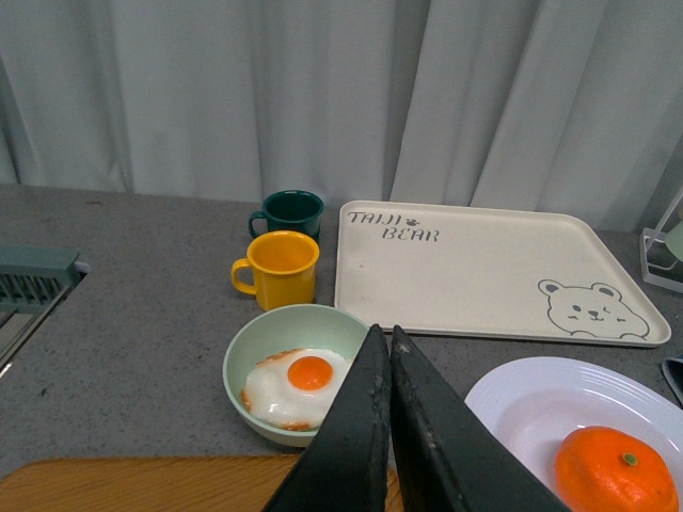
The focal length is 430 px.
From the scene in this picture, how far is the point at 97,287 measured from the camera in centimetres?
49.8

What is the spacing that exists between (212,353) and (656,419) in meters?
0.401

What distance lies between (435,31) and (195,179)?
1.317 feet

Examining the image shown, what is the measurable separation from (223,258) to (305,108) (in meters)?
0.236

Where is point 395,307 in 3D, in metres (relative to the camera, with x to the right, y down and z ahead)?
(0.063, 0.053, 0.492)

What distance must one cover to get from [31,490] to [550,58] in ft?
2.181

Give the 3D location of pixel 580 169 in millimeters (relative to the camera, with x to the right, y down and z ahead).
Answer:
(347, -135, 613)

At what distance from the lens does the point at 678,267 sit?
1.852ft

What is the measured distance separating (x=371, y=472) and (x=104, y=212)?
0.687 m

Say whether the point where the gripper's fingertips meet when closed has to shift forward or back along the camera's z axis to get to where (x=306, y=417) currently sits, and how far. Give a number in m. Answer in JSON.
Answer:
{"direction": "forward", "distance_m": 0.237}

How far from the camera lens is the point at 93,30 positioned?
551mm

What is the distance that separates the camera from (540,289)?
532 millimetres

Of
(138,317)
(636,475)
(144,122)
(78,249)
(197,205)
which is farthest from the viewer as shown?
(197,205)

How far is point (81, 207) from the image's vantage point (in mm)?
644

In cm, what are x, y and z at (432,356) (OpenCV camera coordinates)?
(9.5, 9.7, 43.8)

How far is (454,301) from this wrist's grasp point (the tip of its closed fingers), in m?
0.423

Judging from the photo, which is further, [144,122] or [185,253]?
[144,122]

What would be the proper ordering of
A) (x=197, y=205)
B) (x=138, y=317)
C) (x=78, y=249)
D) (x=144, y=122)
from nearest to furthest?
1. (x=138, y=317)
2. (x=78, y=249)
3. (x=144, y=122)
4. (x=197, y=205)

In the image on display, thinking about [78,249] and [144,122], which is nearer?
[78,249]

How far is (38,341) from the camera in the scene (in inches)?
16.71

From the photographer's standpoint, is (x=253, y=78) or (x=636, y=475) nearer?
(x=636, y=475)

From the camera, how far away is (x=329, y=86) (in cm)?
56.5

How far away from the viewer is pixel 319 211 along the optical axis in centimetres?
52.5

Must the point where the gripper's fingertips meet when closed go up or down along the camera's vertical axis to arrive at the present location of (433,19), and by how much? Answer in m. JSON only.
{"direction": "up", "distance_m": 0.305}

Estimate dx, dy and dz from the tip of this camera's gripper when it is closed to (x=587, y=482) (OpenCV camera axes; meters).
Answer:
(0.159, 0.133, 0.187)

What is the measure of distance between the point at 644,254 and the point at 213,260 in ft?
1.927

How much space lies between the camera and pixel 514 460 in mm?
62
